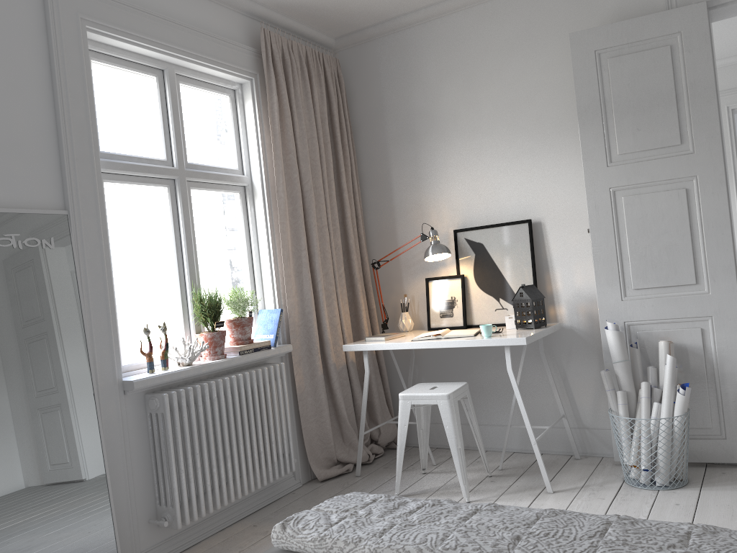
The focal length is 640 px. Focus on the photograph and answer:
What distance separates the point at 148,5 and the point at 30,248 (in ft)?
4.54

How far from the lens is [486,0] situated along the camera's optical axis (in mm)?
3836

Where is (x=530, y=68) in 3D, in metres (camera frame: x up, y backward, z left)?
(1.20, -3.73, -0.95)

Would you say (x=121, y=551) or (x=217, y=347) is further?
(x=217, y=347)

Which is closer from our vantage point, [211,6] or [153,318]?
[153,318]

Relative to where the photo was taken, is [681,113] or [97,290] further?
[681,113]

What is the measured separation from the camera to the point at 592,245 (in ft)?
11.3

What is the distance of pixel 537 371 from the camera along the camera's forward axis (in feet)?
12.5

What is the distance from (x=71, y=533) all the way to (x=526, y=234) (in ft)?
8.94

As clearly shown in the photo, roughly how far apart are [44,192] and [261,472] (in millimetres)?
1701

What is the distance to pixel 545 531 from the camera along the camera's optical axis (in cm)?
127

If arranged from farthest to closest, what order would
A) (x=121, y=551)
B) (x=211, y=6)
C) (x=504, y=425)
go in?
(x=504, y=425) > (x=211, y=6) > (x=121, y=551)

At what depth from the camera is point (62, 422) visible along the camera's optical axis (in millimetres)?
2435

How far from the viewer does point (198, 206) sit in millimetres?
3398

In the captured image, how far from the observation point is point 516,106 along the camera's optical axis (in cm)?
379

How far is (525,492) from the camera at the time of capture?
125 inches

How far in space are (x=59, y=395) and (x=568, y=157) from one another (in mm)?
2852

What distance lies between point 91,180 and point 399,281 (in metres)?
2.13

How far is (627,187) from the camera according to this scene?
3370 mm

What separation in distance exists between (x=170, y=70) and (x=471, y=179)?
1.84 m

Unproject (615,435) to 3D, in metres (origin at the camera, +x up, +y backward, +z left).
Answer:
(-0.80, -3.17, -1.23)

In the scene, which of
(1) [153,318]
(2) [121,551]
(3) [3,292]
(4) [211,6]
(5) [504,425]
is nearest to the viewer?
(3) [3,292]

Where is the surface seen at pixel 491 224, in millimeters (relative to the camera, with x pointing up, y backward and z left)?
(305, -3902, -755)
